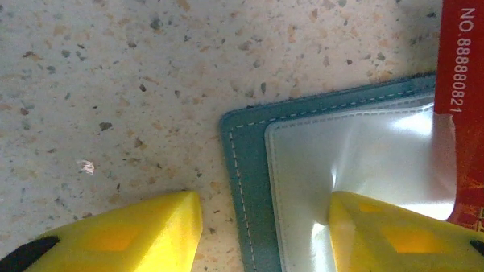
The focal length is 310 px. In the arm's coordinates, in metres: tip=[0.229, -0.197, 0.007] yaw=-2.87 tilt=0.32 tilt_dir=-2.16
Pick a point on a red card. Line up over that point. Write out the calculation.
Red card: pixel (481, 100)
Spot straight below the gripper: (260, 202)
Offset right in the picture ≈ 0.056 m
Offset up in the picture ≈ 0.034 m
Picture right, in the arm's axes = (cos(yaw), sin(yaw)) = (cos(-2.87), sin(-2.87)) = (-0.963, -0.268)
Picture up, in the arm's axes = (-sin(yaw), cos(yaw)) = (0.268, -0.963)
Move = offset right × picture right + offset up × picture up = 0.056 × (-0.963, -0.268) + 0.034 × (0.268, -0.963) = (-0.045, -0.048) m
Goal = tip + move = (0.229, -0.197) + (-0.045, -0.048) = (0.184, -0.245) m
Length of the move = √((-0.045)² + (-0.048)²) = 0.066 m
Lined up before moving (within 0.02 m)? 0.066 ≥ 0.02, so no
